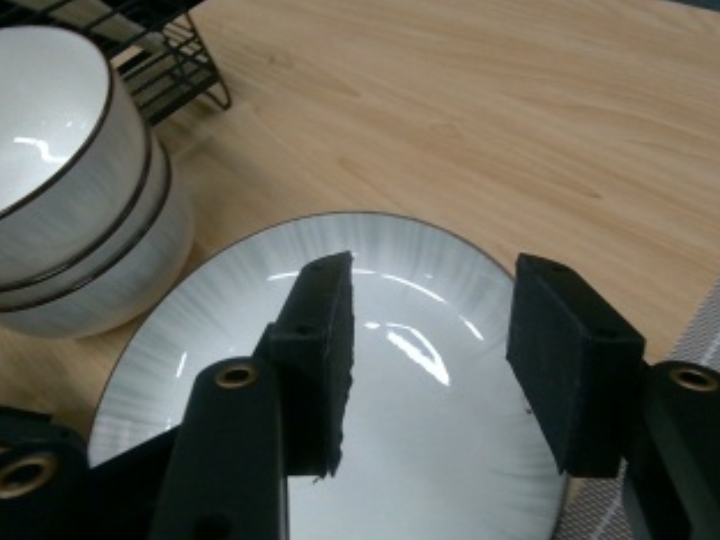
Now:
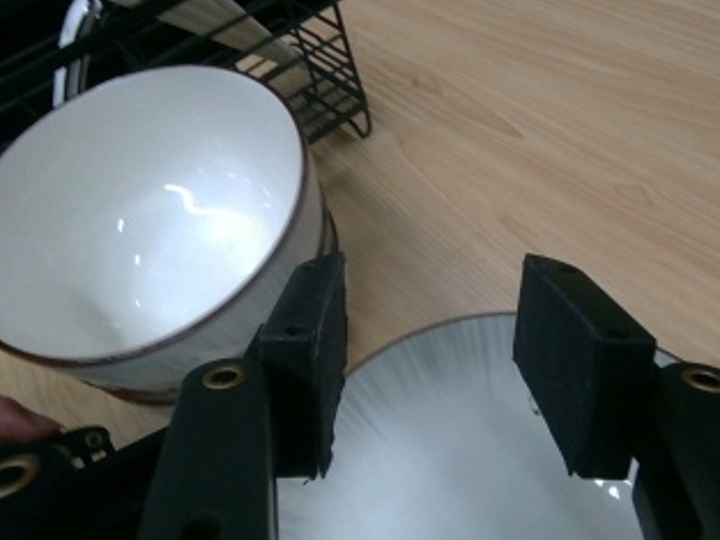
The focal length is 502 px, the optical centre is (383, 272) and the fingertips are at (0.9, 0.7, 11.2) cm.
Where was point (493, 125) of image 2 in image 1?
[336, 88]
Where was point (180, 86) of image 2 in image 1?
[15, 46]
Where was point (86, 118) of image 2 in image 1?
out of view
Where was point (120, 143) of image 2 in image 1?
out of view
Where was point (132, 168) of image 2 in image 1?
out of view
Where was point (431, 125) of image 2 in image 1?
[283, 93]
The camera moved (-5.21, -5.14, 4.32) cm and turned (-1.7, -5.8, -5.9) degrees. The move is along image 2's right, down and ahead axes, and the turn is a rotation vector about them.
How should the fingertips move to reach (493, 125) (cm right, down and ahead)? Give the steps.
In image 1: (336, 88)
Lens distortion: small
Without the rotation = (336, 88) rotated by (1.7, 5.8, 5.9) degrees = (407, 70)
Shift in x = 407 - 493 = -86 px
Pixels from centre = 407 - 383 = 24 px
Depth = (focal length * move right - pixels from centre * move ahead) / shift = (502 * (-5.21) - 24 * 4.32) / (-86) = (-2615.42 - 103.68) / (-86) = -2719.1 / (-86) = 31.6 cm
Right of the camera = (x - centre x) * depth / focal length = (493 - 383) * 31.6 / 502 = 6.9 cm
Down from the camera = (y - centre y) * depth / focal length = (125 - 272) * 31.6 / 502 = -9.3 cm
From the fingertips = (right, down, depth) - fingertips = (6.9, -9.3, 31.6) - (0.9, 0.7, 11.2) = (6.0, -10.0, 20.4) cm
Would the fingertips close on that exact spot? no
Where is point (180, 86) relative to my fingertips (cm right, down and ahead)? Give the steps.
In image 1: (15, 46)
Lens distortion: small
Without the rotation = (15, 46) rotated by (1.7, 5.8, 5.9) degrees = (107, 10)
Shift in y = 10 - 86 = -76 px
Pixels from centre = 10 - 272 = -262 px
Depth = (focal length * move down - pixels from centre * move ahead) / shift = (502 * (-5.14) - (-262) * 4.32) / (-76) = (-2580.28 - (-1131.84)) / (-76) = -1448.44 / (-76) = 19.1 cm
Right of the camera = (x - centre x) * depth / focal length = (180 - 383) * 19.1 / 502 = -7.7 cm
Down from the camera = (y - centre y) * depth / focal length = (86 - 272) * 19.1 / 502 = -7.1 cm
From the fingertips = (right, down, depth) - fingertips = (-7.7, -7.1, 19.1) - (0.9, 0.7, 11.2) = (-8.6, -7.8, 7.9) cm
Would the fingertips close on that exact spot? no
